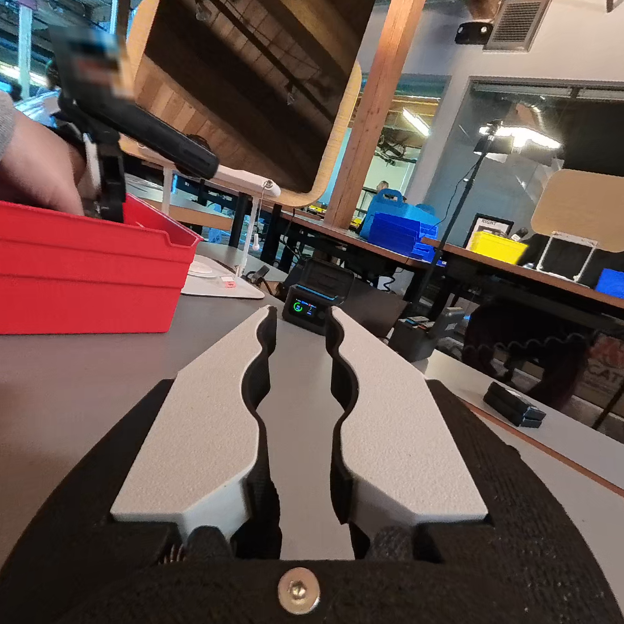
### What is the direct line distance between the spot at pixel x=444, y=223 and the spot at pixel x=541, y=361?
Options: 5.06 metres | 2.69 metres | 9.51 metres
2.69 metres

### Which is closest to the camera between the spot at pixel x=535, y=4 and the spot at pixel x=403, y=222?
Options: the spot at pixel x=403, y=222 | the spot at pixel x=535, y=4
the spot at pixel x=403, y=222

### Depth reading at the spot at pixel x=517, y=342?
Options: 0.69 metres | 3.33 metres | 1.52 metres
1.52 metres

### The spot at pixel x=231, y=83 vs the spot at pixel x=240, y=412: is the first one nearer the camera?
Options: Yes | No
No

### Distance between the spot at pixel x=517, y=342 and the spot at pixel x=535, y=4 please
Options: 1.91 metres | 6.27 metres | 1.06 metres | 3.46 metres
3.46 metres

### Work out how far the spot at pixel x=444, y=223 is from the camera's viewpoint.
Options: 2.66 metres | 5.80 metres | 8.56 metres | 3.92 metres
3.92 metres

